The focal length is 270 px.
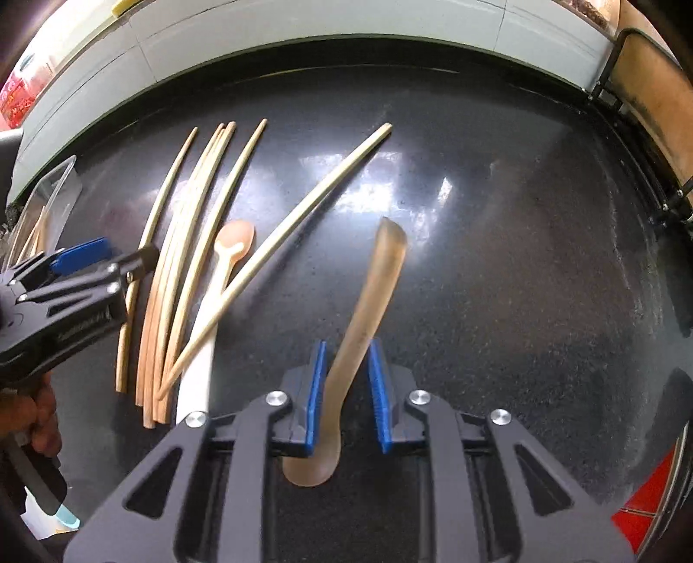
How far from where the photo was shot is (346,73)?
21.3 cm

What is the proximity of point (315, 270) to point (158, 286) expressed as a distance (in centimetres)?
9.8

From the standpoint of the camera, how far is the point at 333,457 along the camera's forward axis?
0.100 meters

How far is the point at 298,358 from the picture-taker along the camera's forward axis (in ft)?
0.397

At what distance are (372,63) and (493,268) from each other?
0.264m

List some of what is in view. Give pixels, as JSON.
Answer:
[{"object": "translucent amber plastic spoon", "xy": [368, 312]}]

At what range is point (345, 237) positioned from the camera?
0.142 m

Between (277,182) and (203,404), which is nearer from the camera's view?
(203,404)

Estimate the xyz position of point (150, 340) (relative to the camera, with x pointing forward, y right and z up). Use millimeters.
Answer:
(120, -113, -32)

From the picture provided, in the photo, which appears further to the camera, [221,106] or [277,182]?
[221,106]

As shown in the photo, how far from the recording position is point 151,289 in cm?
13.0

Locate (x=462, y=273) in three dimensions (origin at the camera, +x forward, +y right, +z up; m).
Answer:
(0.133, 0.061, 0.006)

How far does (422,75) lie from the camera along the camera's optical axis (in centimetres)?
21.3

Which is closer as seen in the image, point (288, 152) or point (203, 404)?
point (203, 404)

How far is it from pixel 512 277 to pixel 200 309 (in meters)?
0.174

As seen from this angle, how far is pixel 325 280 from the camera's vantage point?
13.4 centimetres

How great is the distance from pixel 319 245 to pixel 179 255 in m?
0.086

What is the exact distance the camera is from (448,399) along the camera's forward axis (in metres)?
0.112
